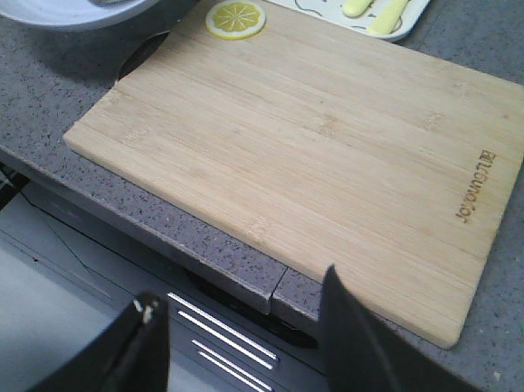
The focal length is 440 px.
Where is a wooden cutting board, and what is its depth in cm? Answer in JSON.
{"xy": [329, 144], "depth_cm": 35.6}
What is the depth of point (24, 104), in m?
0.418
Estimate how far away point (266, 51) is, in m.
0.417
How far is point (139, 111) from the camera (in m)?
0.384
